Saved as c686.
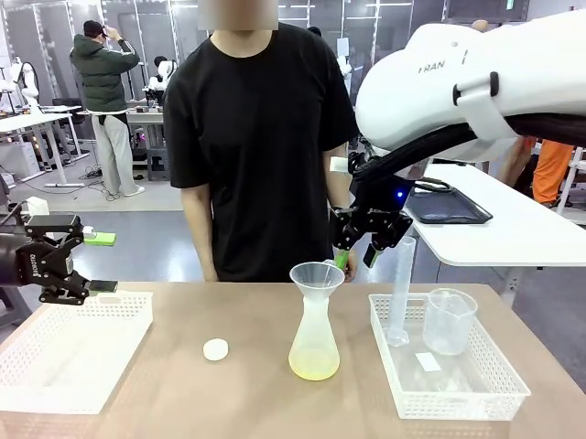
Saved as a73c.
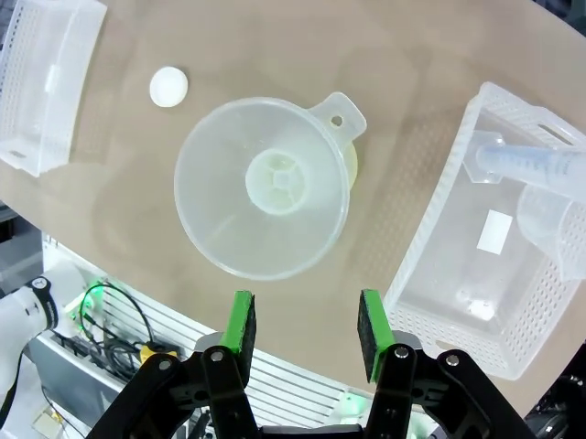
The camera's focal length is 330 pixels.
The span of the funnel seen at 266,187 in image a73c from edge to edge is 97 mm.
